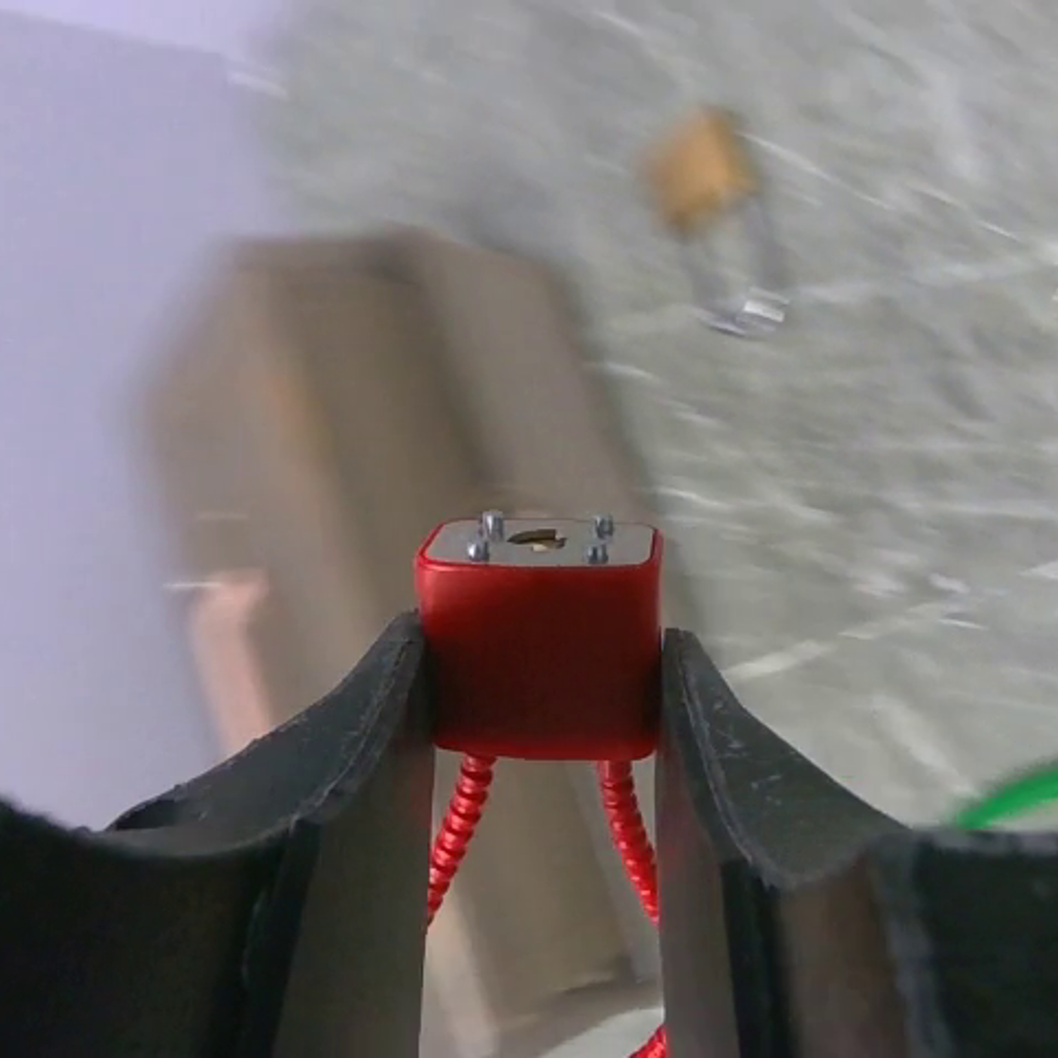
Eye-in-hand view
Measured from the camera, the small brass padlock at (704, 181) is 49.2 cm away.
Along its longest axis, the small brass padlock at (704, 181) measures 11.7 cm.
